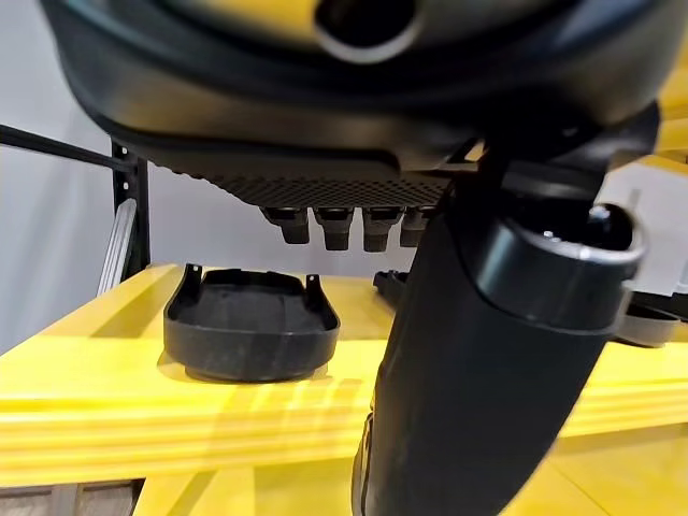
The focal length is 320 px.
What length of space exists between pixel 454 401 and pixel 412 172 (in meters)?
0.044

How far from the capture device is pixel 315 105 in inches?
1.89

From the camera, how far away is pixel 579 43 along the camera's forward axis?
4.1cm

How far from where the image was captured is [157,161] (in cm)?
6.2

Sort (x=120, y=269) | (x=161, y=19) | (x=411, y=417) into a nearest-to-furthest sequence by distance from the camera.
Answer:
(x=161, y=19) < (x=411, y=417) < (x=120, y=269)

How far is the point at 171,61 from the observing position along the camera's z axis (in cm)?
4.3

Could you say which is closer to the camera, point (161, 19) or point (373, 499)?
point (161, 19)

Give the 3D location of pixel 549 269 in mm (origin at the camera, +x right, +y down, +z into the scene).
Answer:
(25, 0, 44)

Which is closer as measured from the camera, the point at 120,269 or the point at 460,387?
the point at 460,387

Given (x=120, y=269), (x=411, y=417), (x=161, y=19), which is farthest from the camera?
(x=120, y=269)

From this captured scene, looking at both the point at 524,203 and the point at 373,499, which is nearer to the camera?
the point at 524,203

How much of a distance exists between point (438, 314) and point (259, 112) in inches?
1.68

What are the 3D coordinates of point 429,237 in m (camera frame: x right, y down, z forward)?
(0.013, -0.007, 0.060)

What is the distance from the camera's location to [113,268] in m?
0.528

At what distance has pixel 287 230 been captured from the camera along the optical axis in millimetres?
127

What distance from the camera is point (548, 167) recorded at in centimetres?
4.9

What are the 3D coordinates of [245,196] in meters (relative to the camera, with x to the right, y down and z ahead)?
(-0.032, -0.021, 0.089)

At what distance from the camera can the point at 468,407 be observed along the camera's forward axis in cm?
5.5

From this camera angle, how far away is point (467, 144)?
2.17 inches

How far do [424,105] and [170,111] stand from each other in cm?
3.8

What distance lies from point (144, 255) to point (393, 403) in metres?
0.691

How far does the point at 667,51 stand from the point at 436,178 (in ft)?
0.124
